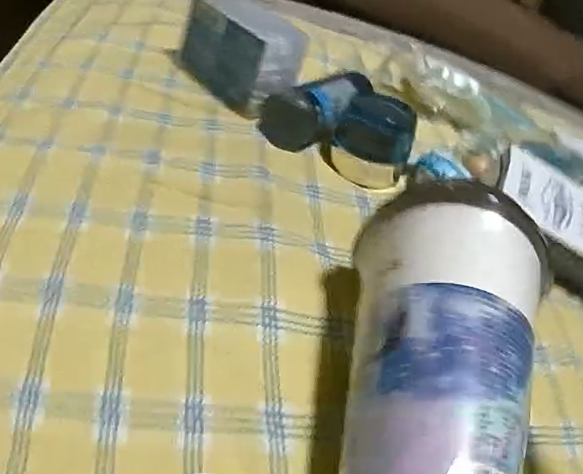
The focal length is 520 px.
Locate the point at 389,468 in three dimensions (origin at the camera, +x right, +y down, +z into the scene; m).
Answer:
(0.025, 0.060, 0.125)

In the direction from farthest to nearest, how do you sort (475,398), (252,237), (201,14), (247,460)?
(201,14) > (252,237) > (247,460) > (475,398)

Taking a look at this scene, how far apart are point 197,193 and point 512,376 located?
0.559ft

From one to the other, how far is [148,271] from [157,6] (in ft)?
1.019

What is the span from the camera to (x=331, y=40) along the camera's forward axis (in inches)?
17.93

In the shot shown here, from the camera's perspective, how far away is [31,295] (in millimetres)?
183

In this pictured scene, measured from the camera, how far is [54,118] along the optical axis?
0.867 ft

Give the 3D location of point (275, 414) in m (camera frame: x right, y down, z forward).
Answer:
(-0.007, 0.063, 0.177)

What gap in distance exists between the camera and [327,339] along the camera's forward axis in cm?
20.9

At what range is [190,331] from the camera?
19.3cm

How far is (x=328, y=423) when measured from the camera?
0.592 ft

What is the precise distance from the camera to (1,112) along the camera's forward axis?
0.257m

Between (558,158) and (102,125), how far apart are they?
33.7 cm

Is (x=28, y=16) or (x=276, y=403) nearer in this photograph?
(x=276, y=403)

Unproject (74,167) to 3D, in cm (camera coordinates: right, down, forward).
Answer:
(-10.7, -3.8, 24.1)

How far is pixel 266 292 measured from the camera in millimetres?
219

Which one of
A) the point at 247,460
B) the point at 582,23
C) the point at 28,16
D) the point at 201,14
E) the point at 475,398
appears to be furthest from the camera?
the point at 582,23

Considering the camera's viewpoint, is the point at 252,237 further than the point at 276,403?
Yes

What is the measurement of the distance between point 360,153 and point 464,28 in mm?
878

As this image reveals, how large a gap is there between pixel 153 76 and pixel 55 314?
0.198 meters

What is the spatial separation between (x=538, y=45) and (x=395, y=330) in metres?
1.187

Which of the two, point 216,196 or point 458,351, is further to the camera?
point 216,196

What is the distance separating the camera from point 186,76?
338 millimetres
